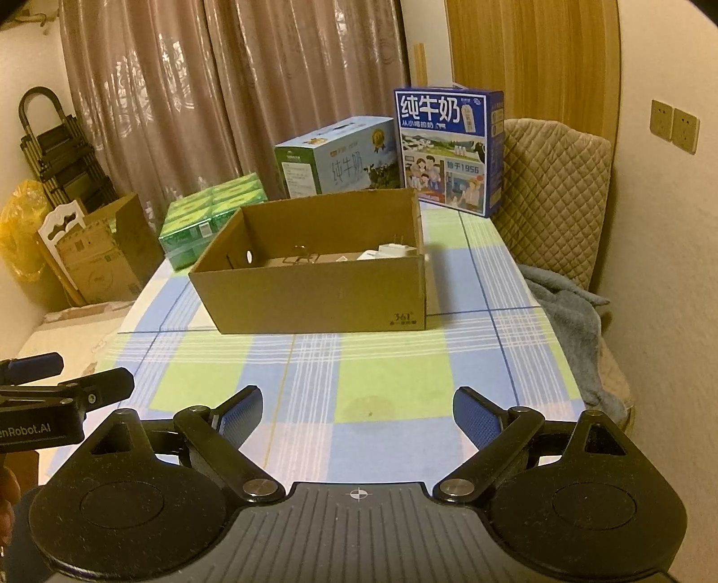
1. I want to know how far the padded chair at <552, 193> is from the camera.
Estimated at 28.6 inches.
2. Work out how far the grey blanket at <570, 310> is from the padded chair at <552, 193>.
Close to 11.9 inches.
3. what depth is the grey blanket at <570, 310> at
Depth: 28.8 inches.
